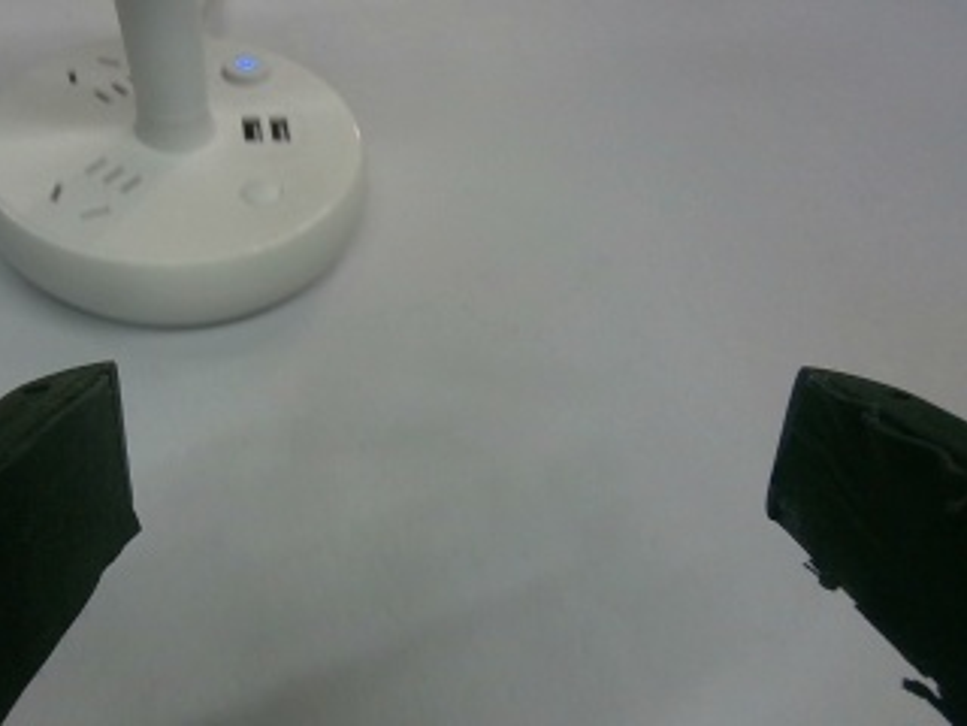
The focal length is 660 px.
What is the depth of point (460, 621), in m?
0.157
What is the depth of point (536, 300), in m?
0.221
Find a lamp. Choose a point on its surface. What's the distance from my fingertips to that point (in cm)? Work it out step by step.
Where the fingertips would meet: pixel (442, 407), depth ≈ 11.4 cm
Lamp: pixel (167, 167), depth ≈ 19.1 cm
Forward = object depth − fingertip depth = 19.1 − 11.4 = 7.7 cm
Right of the fingertips ≈ -7.4 cm
Down from the fingertips ≈ -6.5 cm
Distance = √(forward² + right² + down²) = √(7.7² + (-7.4)² + (-6.5)²) = 12.5 cm
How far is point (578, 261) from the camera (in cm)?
23.6
